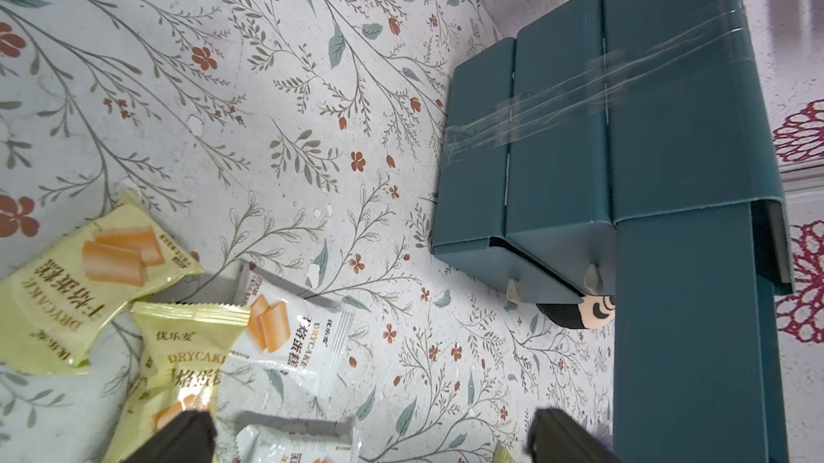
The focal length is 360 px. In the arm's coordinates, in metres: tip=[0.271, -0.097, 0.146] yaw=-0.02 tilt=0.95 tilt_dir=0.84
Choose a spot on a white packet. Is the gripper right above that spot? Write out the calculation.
White packet: at (294, 339)
Going straight down, the gripper lands at: (211, 364)
Offset right in the picture ≈ 0.042 m
Offset up in the picture ≈ 0.011 m
Picture right, in the arm's axes = (cos(yaw), sin(yaw)) = (cos(-0.02), sin(-0.02)) = (1.000, -0.020)
Picture up, in the arm's axes = (-sin(yaw), cos(yaw)) = (0.020, 1.000)
Move = offset right × picture right + offset up × picture up = 0.042 × (1.000, -0.020) + 0.011 × (0.020, 1.000) = (0.042, 0.010) m
New position = tip + move = (0.271, -0.097) + (0.042, 0.010) = (0.313, -0.087) m
Length of the move = √(0.042² + 0.010²) = 0.043 m
Lined up (within 0.02 m)? 0.043 ≥ 0.02, so no
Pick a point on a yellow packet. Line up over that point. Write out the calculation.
Yellow packet: at (36, 319)
Going straight down, the gripper lands at: (211, 364)
Offset right in the picture ≈ -0.075 m
Offset up in the picture ≈ 0.026 m
Picture right, in the arm's axes = (cos(yaw), sin(yaw)) = (cos(-0.02), sin(-0.02)) = (1.000, -0.020)
Picture up, in the arm's axes = (-sin(yaw), cos(yaw)) = (0.020, 1.000)
Move = offset right × picture right + offset up × picture up = -0.075 × (1.000, -0.020) + 0.026 × (0.020, 1.000) = (-0.074, 0.028) m
New position = tip + move = (0.271, -0.097) + (-0.074, 0.028) = (0.197, -0.069) m
Length of the move = √((-0.074)² + 0.028²) = 0.079 m
Already lined up (within 0.02 m)? 0.079 ≥ 0.02, so no
